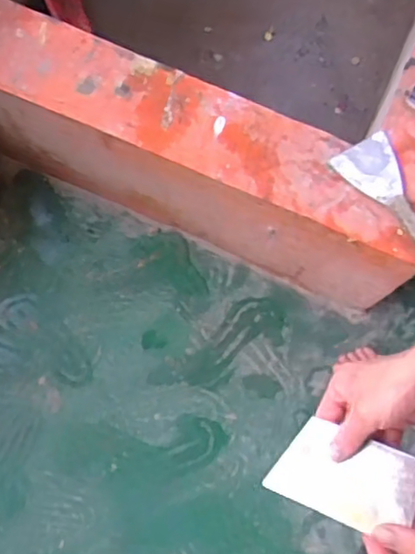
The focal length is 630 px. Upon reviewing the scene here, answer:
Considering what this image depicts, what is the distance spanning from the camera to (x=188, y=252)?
4.654 ft

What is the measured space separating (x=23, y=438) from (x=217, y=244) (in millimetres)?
581

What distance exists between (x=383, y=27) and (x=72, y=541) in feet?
4.364

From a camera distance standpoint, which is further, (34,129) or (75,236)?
(75,236)

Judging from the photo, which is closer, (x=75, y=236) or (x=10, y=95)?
(x=10, y=95)

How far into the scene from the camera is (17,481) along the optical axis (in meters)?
1.311

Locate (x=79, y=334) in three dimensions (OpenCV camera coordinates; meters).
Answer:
(-0.280, 0.124, 1.376)

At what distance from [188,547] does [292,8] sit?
4.000ft

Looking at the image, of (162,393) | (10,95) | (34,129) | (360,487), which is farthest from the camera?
(162,393)

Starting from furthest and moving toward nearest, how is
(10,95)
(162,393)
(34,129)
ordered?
(162,393)
(34,129)
(10,95)

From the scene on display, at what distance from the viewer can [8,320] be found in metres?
1.384

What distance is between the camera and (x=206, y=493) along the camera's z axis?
4.351ft

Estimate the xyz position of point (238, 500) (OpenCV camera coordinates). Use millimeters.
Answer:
(65, 466, 1328)

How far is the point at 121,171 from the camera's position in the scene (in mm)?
1231

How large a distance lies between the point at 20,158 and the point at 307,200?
709 millimetres

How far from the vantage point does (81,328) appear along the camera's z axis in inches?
54.25

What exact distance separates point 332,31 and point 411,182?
573 millimetres

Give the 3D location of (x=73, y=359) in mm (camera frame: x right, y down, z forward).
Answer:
(-289, 178, 1363)

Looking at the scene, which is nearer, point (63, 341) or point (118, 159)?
point (118, 159)

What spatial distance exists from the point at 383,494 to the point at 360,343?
87.5 centimetres

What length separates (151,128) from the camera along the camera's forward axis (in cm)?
108.4

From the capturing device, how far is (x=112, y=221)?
143.1 centimetres

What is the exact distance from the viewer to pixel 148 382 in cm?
136.1
